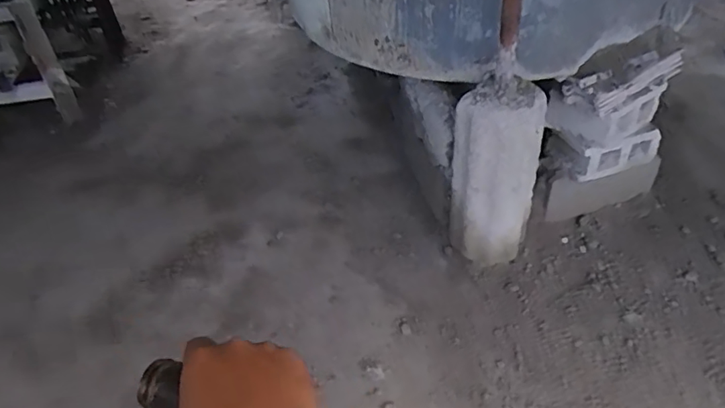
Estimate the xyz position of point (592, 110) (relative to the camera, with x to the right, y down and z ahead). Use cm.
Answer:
(64.9, -26.4, 151.0)

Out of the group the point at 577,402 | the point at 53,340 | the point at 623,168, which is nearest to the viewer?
the point at 577,402

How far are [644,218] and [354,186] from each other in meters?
1.007

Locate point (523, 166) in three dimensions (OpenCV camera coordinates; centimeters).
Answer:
(42.6, -10.0, 141.2)

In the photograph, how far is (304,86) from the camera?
2.871 m

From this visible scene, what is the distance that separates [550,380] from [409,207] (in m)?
0.730

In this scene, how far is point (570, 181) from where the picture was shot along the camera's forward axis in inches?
66.22

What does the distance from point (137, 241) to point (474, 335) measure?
1279mm

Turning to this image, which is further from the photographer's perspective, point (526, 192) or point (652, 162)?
point (652, 162)

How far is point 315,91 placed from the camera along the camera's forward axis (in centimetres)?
269.4

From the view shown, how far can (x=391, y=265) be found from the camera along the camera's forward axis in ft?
5.659

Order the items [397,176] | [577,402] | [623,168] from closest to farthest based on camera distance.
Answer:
1. [577,402]
2. [623,168]
3. [397,176]

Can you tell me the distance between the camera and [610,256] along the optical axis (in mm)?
1704

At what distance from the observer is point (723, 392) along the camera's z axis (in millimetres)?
1333

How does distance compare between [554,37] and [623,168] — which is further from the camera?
[623,168]

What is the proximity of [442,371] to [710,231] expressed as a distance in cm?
104.9

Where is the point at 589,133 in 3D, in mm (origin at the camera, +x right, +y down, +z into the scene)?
(649, -202, 1528)

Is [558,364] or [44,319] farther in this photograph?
[44,319]

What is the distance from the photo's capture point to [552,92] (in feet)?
5.309

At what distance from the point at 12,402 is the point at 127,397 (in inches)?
13.50

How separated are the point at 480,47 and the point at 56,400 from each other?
1468 millimetres

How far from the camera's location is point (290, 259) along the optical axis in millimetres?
1789

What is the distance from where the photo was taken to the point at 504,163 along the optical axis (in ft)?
4.369
